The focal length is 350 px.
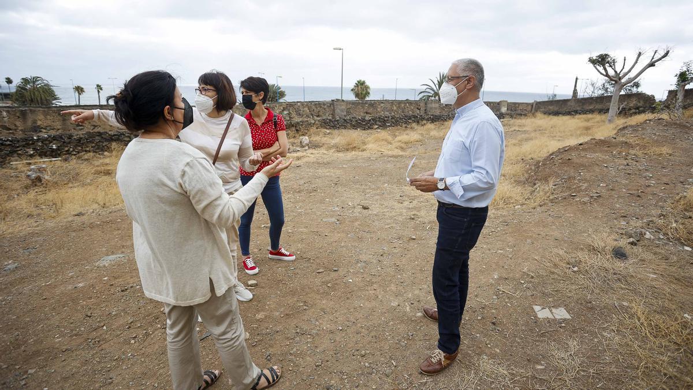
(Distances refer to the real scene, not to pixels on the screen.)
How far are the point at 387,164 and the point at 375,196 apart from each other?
3275 millimetres

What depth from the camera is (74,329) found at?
2.64m

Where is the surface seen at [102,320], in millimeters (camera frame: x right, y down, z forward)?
(-1936, 994, 2744)

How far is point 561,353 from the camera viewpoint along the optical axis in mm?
2283

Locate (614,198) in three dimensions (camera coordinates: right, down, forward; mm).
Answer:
(3936, 51, 5074)

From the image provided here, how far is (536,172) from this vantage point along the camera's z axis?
23.9 ft

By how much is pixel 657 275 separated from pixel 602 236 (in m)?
0.82

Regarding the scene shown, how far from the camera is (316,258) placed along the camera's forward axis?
3.79m

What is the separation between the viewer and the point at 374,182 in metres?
7.46

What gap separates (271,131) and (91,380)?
7.23ft

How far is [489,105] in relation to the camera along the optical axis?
75.4 feet

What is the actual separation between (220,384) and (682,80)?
863 inches

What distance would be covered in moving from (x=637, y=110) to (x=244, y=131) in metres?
26.2

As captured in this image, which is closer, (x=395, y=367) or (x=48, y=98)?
(x=395, y=367)

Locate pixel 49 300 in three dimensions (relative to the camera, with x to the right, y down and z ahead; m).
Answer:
(-2.61, 0.92, 3.04)

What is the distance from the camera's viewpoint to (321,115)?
1655 cm

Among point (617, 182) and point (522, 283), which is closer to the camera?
point (522, 283)

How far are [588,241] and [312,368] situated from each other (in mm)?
3359

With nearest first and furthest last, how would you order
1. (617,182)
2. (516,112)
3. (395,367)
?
(395,367) → (617,182) → (516,112)

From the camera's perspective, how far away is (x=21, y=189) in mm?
7070

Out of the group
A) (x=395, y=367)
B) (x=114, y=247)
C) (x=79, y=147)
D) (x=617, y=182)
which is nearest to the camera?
(x=395, y=367)

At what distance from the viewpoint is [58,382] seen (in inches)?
84.7

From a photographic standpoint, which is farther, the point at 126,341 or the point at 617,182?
the point at 617,182
